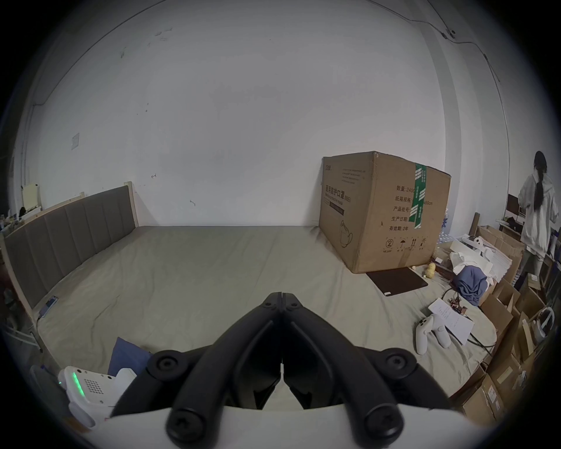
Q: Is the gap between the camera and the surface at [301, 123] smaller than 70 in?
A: yes
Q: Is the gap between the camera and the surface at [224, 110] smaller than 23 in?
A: no
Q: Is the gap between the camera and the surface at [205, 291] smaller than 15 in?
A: no
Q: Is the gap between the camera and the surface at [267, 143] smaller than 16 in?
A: no
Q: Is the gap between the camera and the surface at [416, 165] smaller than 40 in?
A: yes
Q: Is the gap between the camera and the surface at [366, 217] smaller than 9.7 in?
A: no
